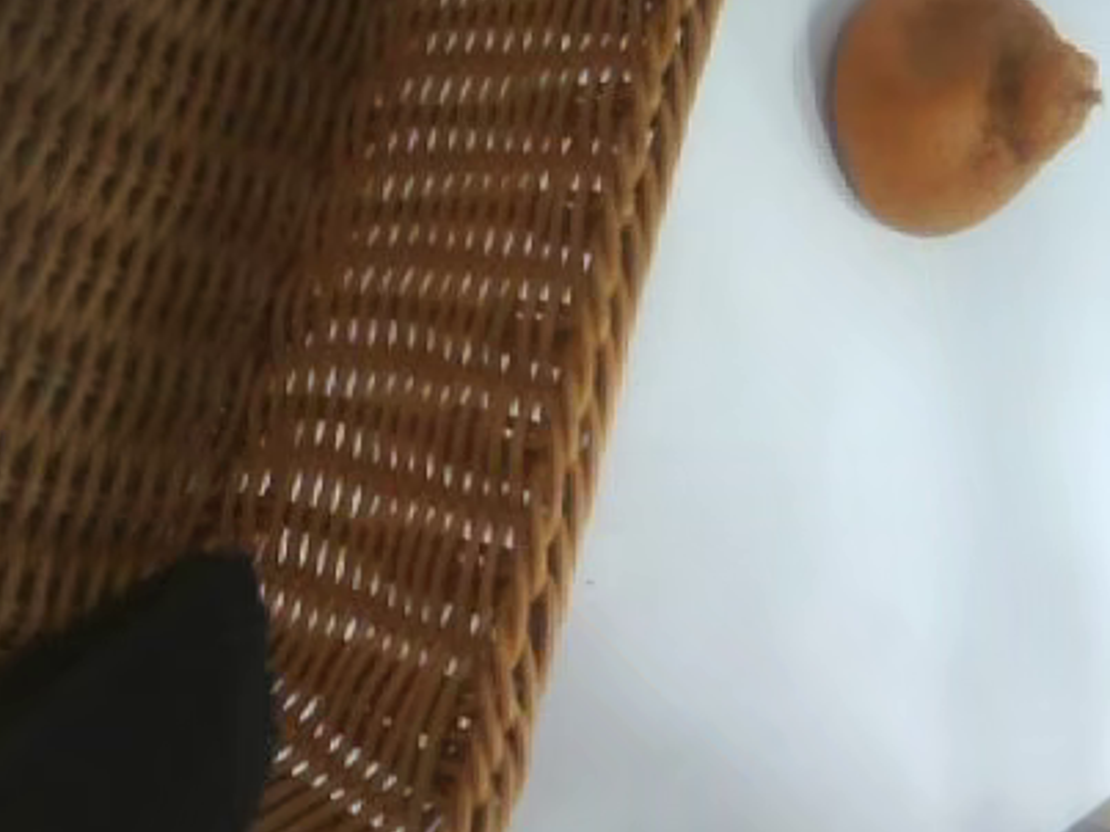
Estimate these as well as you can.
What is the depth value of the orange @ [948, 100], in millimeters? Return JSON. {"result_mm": 437}
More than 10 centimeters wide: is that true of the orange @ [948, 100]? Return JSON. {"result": false}
